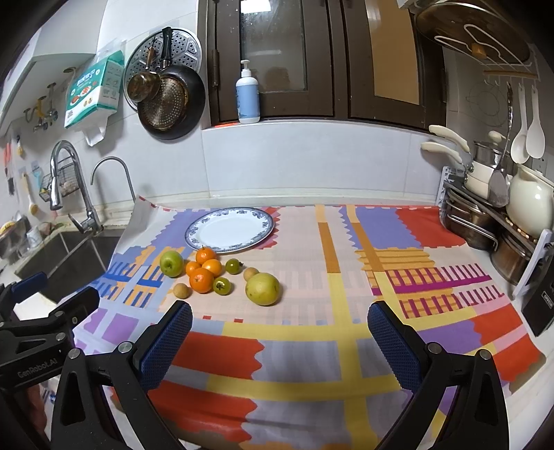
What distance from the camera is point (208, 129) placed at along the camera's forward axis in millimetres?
505

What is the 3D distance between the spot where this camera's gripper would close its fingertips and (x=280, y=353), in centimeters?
15.4

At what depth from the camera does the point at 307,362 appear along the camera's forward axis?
0.742 feet

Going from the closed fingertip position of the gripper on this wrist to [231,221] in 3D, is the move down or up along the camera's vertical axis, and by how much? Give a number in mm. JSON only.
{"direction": "up", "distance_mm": 82}

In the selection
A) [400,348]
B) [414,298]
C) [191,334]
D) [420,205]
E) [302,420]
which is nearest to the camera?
[400,348]

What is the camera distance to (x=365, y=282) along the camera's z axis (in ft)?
1.120

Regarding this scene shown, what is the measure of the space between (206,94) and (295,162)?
327mm

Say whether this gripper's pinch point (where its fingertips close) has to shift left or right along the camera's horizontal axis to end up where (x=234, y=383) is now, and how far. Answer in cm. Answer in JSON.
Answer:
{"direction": "left", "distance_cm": 5.4}

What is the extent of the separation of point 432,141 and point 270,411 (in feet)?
2.347

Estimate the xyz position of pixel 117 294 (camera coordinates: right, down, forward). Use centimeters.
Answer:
(-32.1, 11.1, 32.0)

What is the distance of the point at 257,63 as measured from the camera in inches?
18.28

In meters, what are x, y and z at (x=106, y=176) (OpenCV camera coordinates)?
(-0.655, -0.232, 0.580)

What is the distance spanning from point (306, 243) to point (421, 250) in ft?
0.880

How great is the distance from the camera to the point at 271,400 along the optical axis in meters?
0.184

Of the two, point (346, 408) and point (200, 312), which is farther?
point (200, 312)

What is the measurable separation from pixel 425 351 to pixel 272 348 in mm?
220

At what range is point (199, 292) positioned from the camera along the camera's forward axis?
0.326 m

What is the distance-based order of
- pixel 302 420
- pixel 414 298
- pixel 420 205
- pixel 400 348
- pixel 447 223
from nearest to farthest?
pixel 400 348, pixel 302 420, pixel 414 298, pixel 447 223, pixel 420 205

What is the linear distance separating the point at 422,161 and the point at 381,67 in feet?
1.021

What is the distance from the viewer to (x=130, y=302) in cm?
30.6

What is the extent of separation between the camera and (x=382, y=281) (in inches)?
13.30

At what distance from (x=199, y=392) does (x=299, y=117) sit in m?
0.644

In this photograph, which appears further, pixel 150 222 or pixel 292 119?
pixel 150 222

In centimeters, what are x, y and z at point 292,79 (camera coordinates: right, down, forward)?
(3.5, -45.6, 49.0)

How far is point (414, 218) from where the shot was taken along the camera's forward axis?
0.524m

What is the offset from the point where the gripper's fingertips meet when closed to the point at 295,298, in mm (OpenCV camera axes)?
(23, 58, 192)
